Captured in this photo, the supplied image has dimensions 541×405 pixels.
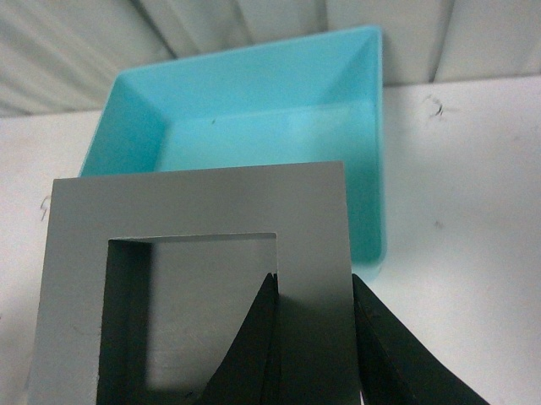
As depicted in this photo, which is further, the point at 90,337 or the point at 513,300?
the point at 513,300

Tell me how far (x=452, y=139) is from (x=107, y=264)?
37.5 cm

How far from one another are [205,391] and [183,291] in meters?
0.048

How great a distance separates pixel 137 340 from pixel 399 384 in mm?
77

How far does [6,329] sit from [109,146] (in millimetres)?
298

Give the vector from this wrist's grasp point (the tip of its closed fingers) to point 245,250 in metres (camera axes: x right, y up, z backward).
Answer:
(-0.016, 0.009, -0.004)

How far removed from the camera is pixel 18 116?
64.4cm

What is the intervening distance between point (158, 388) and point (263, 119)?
394 millimetres

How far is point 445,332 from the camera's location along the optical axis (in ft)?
0.983

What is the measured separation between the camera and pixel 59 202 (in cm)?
10.0

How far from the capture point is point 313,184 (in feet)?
0.307

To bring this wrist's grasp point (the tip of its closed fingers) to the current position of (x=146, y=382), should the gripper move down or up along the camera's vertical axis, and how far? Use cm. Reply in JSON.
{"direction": "down", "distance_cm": 3.1}

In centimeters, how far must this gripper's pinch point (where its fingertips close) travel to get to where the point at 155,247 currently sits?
4.7

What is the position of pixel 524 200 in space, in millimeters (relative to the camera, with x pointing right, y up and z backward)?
(244, 6, -321)

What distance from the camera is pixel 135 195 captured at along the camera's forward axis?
98 mm

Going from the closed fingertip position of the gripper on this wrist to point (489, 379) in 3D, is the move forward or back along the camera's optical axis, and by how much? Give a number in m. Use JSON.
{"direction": "forward", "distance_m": 0.178}

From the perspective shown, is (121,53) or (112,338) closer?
(112,338)

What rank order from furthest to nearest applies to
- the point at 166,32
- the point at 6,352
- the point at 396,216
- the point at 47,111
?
the point at 47,111 → the point at 6,352 → the point at 166,32 → the point at 396,216

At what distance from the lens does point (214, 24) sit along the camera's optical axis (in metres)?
0.364

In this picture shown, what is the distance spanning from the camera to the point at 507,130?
352 millimetres

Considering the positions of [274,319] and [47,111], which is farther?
[47,111]

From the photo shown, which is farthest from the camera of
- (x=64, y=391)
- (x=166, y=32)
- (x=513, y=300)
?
(x=166, y=32)

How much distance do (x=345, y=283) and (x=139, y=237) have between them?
0.058 metres

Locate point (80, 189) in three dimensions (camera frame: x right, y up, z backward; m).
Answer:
(-0.057, 0.005, -0.100)

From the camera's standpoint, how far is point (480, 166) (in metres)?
0.346

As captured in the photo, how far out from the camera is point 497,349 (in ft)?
0.931

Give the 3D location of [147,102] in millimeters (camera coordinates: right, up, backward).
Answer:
(-171, 145, -465)
